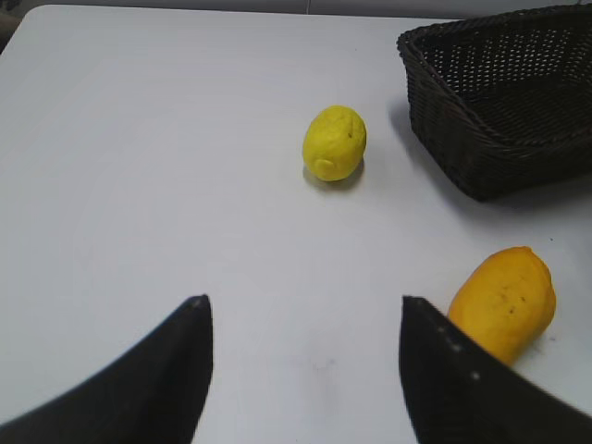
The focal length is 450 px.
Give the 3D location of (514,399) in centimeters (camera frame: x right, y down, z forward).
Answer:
(3.5, 3.1, 7.3)

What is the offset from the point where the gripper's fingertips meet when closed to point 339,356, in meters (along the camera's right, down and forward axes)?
(0.030, 0.080, 0.219)

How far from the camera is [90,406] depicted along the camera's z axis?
0.070 metres

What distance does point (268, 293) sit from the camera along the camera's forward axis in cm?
36.9

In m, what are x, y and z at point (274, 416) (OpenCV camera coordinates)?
(-0.015, 0.143, 0.311)

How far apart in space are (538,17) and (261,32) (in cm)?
33.5

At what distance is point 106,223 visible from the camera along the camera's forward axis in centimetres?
40.5

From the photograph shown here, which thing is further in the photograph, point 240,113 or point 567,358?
point 240,113

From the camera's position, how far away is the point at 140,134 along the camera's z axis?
479 millimetres

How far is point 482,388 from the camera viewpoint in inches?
3.01

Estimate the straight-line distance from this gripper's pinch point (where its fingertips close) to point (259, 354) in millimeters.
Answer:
232

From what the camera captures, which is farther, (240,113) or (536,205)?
(240,113)

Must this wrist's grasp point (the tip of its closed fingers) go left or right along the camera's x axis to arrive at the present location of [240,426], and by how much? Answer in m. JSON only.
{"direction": "left", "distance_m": 0.040}

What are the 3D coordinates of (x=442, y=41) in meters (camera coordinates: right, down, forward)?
(0.157, -0.177, 0.490)

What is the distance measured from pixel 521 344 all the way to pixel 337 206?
0.621 ft

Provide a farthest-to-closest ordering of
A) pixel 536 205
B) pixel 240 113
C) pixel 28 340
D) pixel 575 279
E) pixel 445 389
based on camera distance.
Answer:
1. pixel 240 113
2. pixel 536 205
3. pixel 575 279
4. pixel 28 340
5. pixel 445 389

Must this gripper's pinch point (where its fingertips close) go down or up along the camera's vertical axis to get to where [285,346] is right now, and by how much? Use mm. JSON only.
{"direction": "down", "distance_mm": 73}

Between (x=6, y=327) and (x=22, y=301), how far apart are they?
0.022 m

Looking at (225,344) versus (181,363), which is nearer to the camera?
(181,363)

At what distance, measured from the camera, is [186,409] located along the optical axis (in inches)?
3.84

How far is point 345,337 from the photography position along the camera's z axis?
0.350 meters

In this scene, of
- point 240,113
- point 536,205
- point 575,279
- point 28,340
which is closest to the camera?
point 28,340

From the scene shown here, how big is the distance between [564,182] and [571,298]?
0.455 ft

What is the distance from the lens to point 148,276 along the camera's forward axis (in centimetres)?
37.4

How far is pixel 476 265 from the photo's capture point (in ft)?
1.303

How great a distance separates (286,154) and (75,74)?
0.275 meters

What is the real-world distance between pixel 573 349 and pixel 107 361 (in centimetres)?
35.0
